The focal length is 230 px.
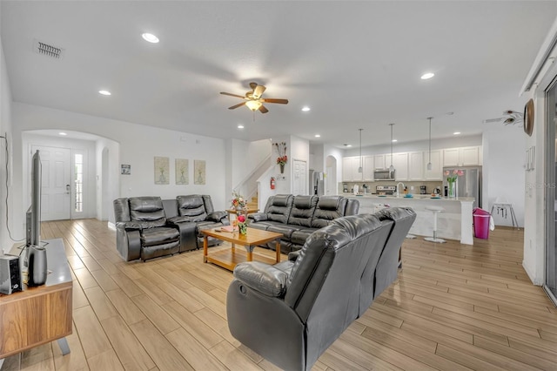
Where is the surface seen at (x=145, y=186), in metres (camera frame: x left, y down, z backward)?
(3.46, 0.03, -6.06)

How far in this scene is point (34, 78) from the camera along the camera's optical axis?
10.9ft

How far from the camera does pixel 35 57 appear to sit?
2.75m

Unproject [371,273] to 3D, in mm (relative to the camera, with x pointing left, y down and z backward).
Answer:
(-937, 893, -2352)

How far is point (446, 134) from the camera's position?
7020 mm

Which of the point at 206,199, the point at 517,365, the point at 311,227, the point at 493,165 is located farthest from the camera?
the point at 493,165

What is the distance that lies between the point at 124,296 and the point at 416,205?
6089 mm

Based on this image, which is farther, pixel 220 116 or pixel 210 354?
pixel 220 116

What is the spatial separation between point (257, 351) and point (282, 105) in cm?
385

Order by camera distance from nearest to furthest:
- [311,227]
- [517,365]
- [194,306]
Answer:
1. [517,365]
2. [194,306]
3. [311,227]

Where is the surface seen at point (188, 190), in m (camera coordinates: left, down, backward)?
(2.70, 0.14, -6.97)

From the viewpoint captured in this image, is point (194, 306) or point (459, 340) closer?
point (459, 340)

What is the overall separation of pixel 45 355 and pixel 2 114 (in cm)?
270

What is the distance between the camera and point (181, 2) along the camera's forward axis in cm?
190

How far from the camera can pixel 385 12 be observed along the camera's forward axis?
6.59 feet

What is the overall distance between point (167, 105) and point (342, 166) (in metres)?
7.39

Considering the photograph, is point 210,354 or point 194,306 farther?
point 194,306

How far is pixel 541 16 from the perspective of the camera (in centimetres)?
205

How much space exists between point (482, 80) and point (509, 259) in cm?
300

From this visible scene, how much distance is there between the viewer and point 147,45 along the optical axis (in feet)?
8.18

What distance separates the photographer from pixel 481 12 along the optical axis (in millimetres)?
2004

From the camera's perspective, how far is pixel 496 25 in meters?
2.18

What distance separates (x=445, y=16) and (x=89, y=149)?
10.3 meters
